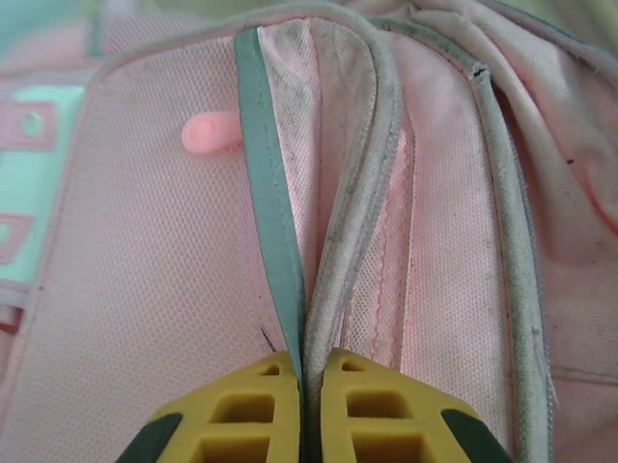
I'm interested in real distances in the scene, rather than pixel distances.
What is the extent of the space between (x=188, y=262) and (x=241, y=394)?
74 millimetres

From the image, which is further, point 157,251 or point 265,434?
point 157,251

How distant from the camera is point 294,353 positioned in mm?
86

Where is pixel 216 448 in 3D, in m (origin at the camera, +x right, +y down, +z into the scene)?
(-0.014, 0.036, 0.060)

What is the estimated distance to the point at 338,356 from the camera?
8.5 centimetres

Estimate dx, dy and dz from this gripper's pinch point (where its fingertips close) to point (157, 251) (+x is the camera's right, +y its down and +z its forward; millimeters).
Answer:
(-55, -26, 46)

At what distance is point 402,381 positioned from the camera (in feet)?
0.240

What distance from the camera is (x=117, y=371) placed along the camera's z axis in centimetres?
13.0

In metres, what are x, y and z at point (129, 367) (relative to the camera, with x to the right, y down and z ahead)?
(-0.061, 0.048, 0.130)

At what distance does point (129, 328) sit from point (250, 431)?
0.091 metres

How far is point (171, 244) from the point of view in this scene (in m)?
0.140

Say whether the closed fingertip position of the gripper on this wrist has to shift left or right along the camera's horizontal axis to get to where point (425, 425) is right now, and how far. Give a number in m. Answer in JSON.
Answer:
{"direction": "right", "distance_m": 0.018}

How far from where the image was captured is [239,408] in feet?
0.241

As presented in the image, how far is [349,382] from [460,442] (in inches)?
0.91

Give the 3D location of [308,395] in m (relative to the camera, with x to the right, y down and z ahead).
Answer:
(0.001, 0.036, 0.080)

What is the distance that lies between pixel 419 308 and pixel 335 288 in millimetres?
41

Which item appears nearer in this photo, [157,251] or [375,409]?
[375,409]

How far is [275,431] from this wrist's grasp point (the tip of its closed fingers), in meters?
0.035

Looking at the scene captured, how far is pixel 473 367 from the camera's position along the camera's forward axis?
4.19 inches

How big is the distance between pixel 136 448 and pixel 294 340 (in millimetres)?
39

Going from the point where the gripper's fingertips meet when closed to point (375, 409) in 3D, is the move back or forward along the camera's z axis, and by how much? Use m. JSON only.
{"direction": "back", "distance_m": 0.020}

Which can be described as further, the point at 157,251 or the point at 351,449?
the point at 157,251

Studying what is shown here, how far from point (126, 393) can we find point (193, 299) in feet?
0.127

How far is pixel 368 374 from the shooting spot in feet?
0.250

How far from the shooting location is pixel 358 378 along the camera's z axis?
0.246 ft
